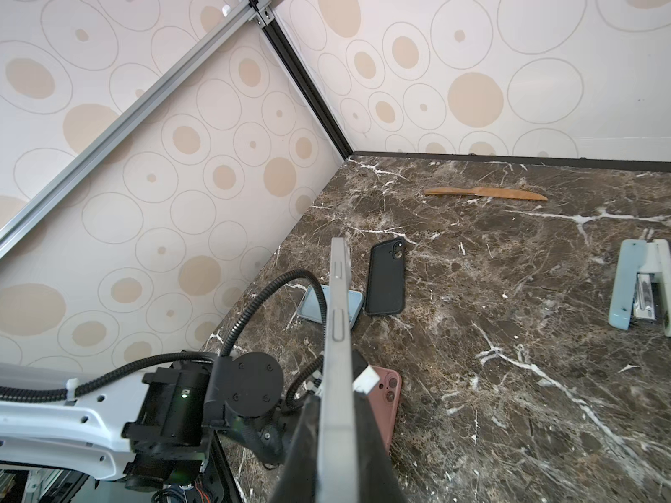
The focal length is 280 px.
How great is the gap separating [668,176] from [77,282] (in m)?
1.022

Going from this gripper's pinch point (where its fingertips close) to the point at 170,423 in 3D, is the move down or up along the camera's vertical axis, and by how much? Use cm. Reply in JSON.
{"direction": "down", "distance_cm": 10.9}

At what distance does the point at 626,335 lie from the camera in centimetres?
30.5

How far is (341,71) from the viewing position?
26.62 inches

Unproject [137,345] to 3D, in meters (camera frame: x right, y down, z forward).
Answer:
(-0.485, 0.215, 0.696)

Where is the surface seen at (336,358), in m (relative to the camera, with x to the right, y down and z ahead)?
(0.000, 0.032, 0.091)

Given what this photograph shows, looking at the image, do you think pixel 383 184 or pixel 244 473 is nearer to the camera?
pixel 244 473

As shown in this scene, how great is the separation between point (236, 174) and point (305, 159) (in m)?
0.215

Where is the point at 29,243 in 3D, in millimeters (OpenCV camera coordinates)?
(-581, -15, 539)

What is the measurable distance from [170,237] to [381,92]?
59.7cm

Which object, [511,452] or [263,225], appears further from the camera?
[263,225]

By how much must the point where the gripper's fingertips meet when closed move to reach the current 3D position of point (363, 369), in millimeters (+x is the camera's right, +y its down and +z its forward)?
(33, 82, 240)

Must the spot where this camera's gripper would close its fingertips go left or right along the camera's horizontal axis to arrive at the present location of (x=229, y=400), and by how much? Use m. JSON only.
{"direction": "left", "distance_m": 0.095}

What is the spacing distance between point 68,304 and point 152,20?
1.885 feet

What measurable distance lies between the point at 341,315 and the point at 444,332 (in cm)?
35.6

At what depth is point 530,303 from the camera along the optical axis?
0.373m

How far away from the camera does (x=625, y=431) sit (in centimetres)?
26.8

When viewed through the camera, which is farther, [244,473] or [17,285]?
[17,285]

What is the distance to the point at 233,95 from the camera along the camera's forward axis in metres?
0.690

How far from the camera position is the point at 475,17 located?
419 mm

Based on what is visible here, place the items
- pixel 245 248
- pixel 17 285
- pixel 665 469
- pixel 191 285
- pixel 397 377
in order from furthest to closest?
pixel 245 248, pixel 191 285, pixel 17 285, pixel 397 377, pixel 665 469

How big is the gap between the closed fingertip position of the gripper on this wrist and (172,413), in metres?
0.270

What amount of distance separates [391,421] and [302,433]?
0.364m

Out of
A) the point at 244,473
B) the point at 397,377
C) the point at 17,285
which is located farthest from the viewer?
the point at 17,285

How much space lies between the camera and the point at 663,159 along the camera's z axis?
1.301 feet

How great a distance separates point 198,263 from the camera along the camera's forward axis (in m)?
0.735

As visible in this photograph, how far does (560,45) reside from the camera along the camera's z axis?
38.0 cm
